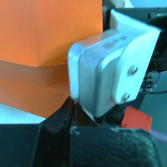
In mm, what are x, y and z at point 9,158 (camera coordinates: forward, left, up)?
(28, 16, -16)

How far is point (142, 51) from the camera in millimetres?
79

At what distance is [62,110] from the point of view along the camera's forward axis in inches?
3.99

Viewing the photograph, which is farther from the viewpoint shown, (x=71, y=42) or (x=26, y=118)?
(x=26, y=118)

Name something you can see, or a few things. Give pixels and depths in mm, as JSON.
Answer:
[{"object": "orange paper", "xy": [30, 41], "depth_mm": 98}]

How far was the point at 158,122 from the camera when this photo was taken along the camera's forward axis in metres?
0.54

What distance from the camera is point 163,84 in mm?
631

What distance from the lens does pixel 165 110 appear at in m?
0.59

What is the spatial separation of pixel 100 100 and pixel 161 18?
0.11 metres

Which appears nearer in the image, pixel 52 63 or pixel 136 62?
pixel 136 62

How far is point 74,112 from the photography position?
0.10 m

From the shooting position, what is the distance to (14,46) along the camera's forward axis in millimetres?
101

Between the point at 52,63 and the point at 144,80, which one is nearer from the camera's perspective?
the point at 52,63

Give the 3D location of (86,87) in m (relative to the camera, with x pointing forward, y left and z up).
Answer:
(0.077, -0.002, -0.002)

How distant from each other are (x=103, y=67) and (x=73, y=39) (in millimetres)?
41

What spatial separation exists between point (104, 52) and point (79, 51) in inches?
0.52

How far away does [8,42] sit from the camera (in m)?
0.10
